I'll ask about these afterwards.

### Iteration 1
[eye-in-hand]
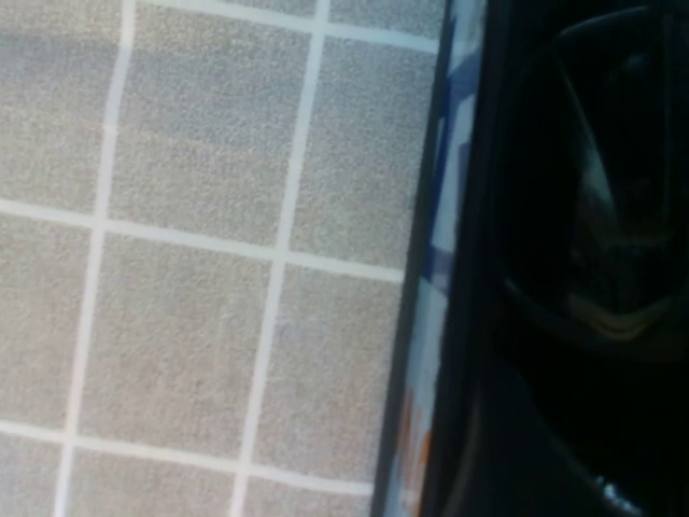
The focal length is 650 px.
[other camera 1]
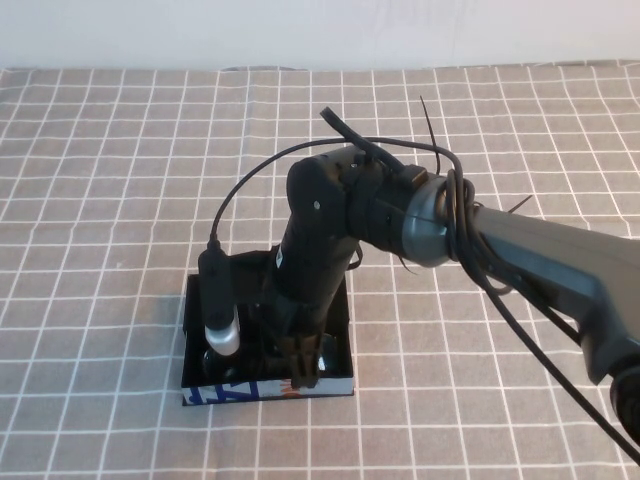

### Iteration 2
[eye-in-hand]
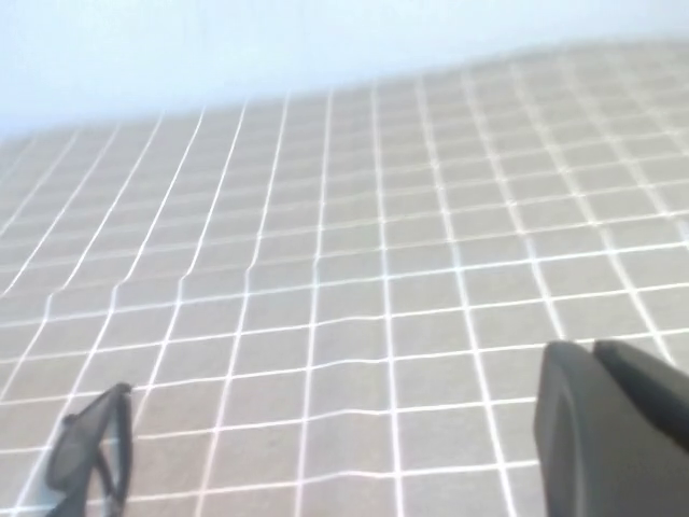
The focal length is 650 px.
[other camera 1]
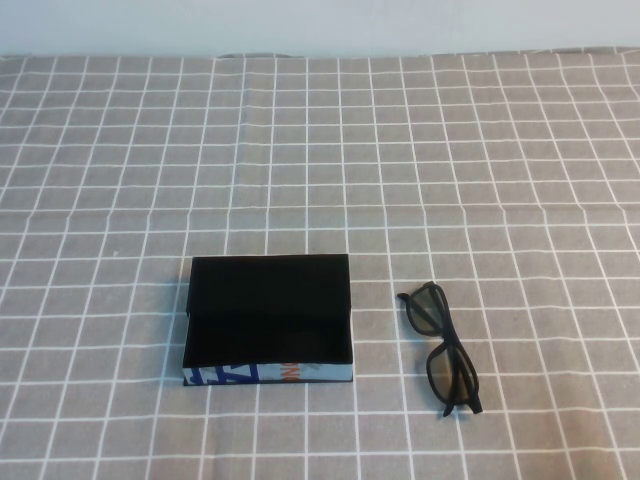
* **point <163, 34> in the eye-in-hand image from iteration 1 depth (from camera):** 13.5 centimetres.
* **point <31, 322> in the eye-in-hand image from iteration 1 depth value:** 14.1 centimetres.
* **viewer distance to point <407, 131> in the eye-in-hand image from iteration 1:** 13.7 centimetres.
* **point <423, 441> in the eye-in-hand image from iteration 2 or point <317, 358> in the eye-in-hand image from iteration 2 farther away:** Point <317, 358> in the eye-in-hand image from iteration 2.
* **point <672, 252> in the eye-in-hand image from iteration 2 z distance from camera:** 42.7 centimetres.
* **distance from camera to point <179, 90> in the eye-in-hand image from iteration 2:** 79.0 centimetres.
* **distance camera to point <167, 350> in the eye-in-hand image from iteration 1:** 14.2 centimetres.
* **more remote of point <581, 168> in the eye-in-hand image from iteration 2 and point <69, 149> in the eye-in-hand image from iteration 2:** Point <69, 149> in the eye-in-hand image from iteration 2.
